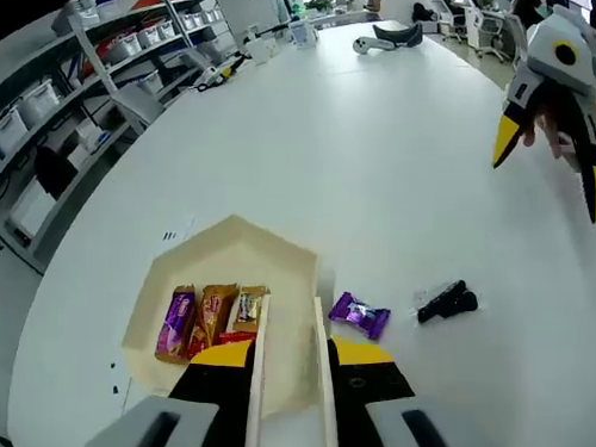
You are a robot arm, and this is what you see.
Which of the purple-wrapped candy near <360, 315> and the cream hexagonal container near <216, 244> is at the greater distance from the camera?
the cream hexagonal container
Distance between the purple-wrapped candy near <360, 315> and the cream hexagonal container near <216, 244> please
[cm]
16.4 centimeters
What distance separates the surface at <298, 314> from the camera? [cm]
19.4 centimeters
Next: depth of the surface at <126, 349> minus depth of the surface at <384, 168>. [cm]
-9.4 centimeters
